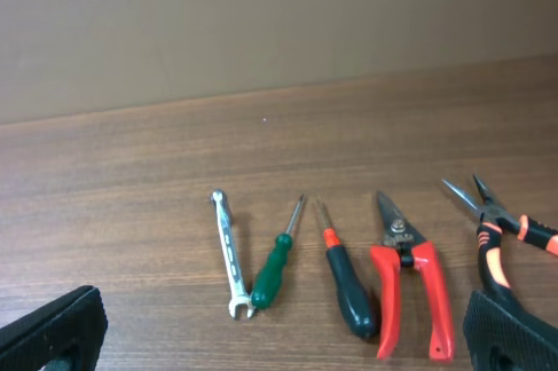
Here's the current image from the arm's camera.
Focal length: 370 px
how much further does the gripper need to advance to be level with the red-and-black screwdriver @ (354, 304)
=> 122 millimetres
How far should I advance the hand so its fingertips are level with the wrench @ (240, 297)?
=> 148 millimetres
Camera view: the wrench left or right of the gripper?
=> left
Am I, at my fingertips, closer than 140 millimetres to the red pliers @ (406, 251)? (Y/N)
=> N
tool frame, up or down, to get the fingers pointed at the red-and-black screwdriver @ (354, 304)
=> down
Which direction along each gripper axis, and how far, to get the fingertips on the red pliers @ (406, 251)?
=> 96 millimetres right / 110 millimetres down / 171 millimetres forward
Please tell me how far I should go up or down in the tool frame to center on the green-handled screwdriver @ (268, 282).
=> 125 millimetres down
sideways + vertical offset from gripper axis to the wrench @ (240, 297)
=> 35 millimetres left / 136 millimetres down
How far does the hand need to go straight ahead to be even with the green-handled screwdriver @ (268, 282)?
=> 151 millimetres
